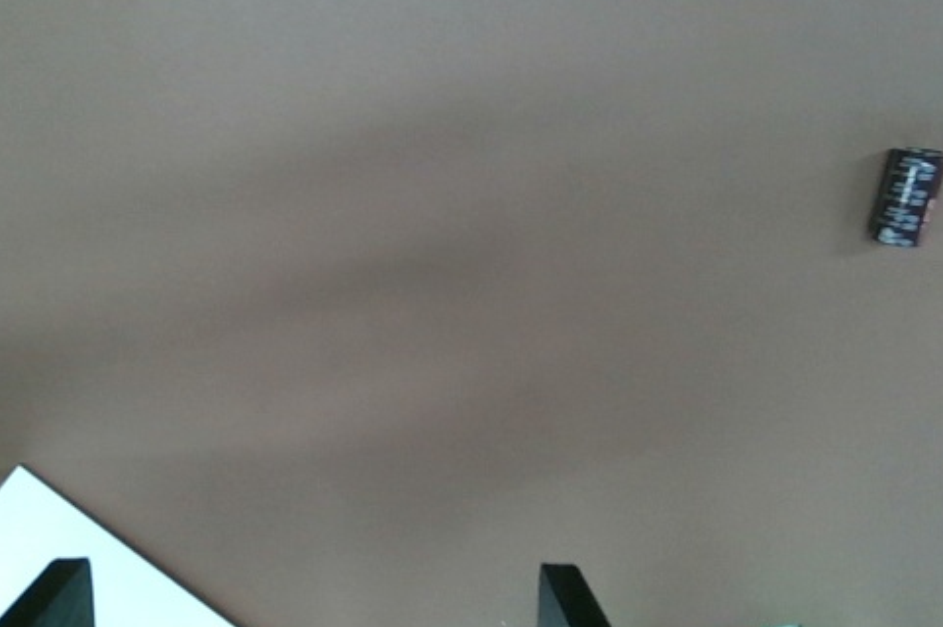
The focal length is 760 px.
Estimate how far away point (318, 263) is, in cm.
51.3
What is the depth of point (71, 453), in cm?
55.8
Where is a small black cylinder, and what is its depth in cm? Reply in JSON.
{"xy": [914, 167], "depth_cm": 48.0}
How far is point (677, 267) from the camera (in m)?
0.52
